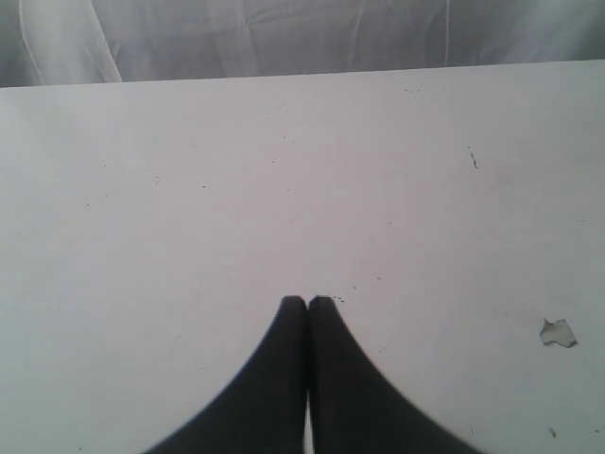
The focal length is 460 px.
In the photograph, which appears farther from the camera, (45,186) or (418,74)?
(418,74)

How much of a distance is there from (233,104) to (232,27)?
18.3 centimetres

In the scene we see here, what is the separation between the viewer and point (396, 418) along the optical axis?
0.221 feet

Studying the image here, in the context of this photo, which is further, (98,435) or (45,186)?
(45,186)

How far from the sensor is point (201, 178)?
479 mm

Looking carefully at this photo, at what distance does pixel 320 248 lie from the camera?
0.379m

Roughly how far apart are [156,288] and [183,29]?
519mm

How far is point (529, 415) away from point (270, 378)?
0.773ft

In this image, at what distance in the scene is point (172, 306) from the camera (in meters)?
0.341

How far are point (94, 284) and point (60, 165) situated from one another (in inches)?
8.67

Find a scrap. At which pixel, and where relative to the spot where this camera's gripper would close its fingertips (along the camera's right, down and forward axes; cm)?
(559,332), offset (16.2, 4.8, 17.8)

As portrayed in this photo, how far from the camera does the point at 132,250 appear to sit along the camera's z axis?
1.301 ft

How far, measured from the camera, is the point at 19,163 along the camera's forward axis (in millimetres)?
540

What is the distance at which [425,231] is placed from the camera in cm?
38.7

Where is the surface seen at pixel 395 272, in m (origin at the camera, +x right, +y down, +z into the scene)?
(0.071, 0.050, 0.351)

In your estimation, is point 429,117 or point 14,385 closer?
point 14,385

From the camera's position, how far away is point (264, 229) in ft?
1.329

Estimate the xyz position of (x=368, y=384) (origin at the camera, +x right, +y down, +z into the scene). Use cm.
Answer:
(1.1, 2.9, 7.7)
